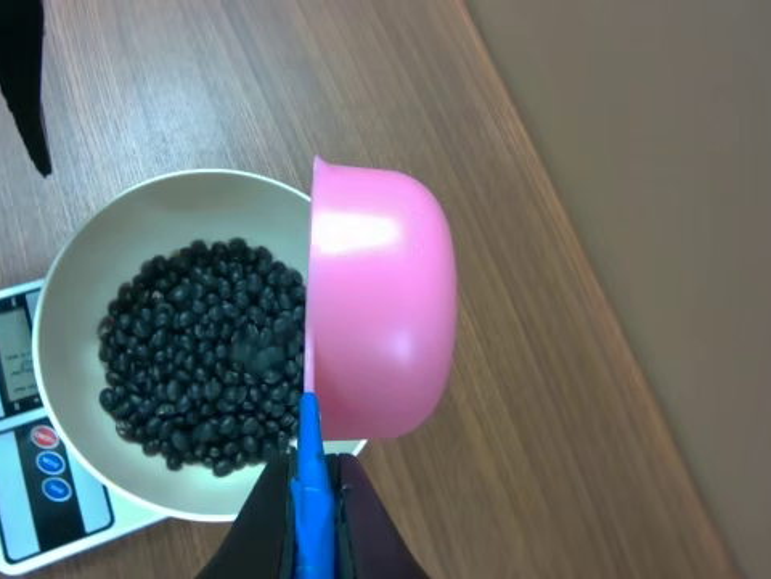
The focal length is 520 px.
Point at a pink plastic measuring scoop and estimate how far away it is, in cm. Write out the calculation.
Location: (379, 267)
Opposite edges: (307, 298), (455, 301)
Span in pixels = √((455 - 307)² + (301 - 298)²) = 148 px
Actual span ≈ 3.7 cm
Distance = focal length · actual span / span in pixels = 520 · 3.7 / 148 = 13.0 cm
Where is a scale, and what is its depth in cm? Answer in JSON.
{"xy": [55, 513], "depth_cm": 27.4}
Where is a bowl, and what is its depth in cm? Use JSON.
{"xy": [212, 203], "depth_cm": 28.8}
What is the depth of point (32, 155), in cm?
21.6
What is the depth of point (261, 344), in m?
0.290
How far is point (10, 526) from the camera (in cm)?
26.9
